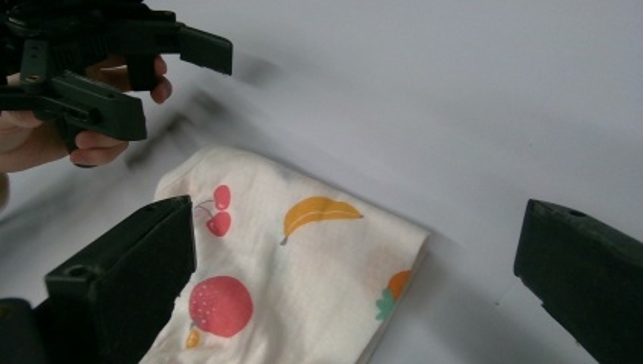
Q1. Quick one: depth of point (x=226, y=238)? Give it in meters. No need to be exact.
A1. ~0.18m

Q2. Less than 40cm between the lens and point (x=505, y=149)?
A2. yep

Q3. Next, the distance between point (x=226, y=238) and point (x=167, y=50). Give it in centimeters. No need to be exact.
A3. ~15cm

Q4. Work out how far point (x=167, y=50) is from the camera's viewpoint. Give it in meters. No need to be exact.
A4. ~0.23m

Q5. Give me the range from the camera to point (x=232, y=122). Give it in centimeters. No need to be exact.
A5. ~26cm

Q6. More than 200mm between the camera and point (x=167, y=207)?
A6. nope

